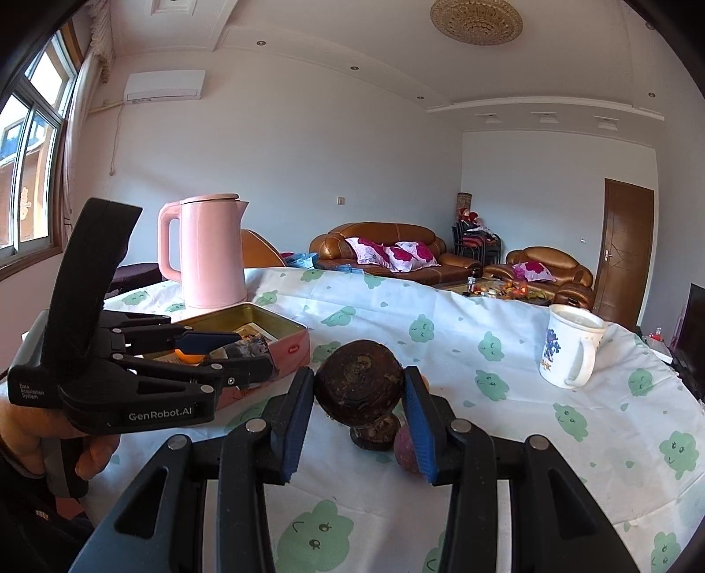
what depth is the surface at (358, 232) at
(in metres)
~2.942 metres
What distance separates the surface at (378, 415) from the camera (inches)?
~4.1 inches
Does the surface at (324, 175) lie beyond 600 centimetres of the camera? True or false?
false
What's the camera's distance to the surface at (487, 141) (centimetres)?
~363.2 centimetres
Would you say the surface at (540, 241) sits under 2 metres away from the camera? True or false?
false
